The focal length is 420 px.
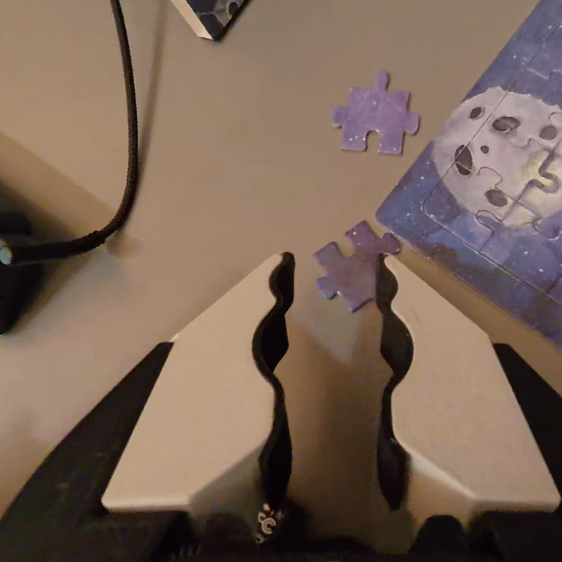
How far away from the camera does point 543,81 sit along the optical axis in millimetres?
172

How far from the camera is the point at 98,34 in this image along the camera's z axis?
0.228 meters

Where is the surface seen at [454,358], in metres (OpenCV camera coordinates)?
(0.038, 0.017, 0.086)

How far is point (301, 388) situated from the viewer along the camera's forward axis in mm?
166

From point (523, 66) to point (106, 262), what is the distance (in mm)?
203

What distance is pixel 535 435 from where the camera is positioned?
0.219 feet

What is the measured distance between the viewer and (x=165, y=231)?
19.5 cm

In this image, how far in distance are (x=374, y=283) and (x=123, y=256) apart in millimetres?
111

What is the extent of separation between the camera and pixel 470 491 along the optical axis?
0.059 meters

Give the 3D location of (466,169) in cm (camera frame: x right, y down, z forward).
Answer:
(7.9, -4.7, 17.1)

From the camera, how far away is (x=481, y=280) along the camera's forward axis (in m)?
0.159

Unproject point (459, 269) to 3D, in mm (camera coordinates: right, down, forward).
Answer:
(73, -4, 162)

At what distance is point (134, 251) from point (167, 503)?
0.147 m

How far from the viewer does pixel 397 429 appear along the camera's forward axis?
7.1 centimetres

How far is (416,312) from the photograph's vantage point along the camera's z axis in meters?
0.102
